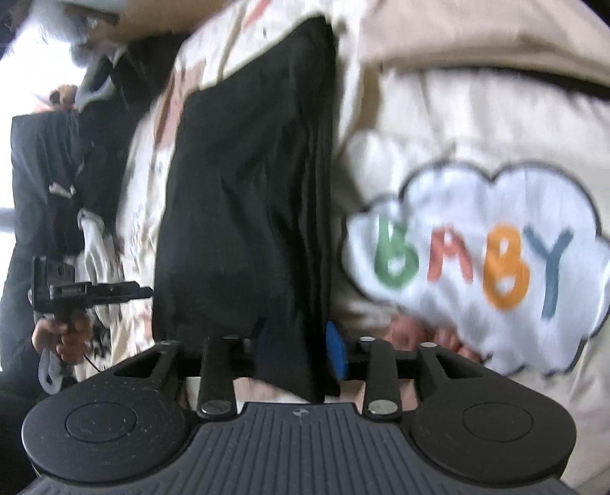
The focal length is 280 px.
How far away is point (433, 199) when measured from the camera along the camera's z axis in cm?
14.6

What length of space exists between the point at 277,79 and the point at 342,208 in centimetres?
13.5

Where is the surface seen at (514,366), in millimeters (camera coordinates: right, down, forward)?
(112, 58, 111)

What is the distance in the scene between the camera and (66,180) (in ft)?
2.200

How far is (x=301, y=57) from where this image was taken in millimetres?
193

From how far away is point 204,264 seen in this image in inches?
9.83

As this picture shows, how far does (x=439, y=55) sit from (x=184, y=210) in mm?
275

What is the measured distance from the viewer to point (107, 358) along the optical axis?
1.826ft

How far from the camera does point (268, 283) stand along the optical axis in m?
0.198

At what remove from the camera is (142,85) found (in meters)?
0.459

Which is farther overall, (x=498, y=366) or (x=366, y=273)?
(x=366, y=273)

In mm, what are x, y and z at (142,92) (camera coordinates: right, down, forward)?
(-346, -357, 466)

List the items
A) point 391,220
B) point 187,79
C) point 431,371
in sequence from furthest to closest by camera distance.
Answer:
point 187,79
point 391,220
point 431,371

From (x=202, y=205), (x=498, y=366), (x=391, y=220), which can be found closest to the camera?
(x=498, y=366)

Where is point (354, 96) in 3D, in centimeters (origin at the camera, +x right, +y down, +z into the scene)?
(3.7, -11.6, 17.9)

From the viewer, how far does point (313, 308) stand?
18.0 cm

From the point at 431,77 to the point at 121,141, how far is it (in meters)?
0.700

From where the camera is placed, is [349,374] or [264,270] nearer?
[349,374]

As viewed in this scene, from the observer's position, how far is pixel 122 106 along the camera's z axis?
512 mm

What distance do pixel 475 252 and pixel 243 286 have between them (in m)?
0.163

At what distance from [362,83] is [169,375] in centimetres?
21.2

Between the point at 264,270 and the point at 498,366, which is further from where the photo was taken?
the point at 264,270

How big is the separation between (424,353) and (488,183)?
0.326 feet
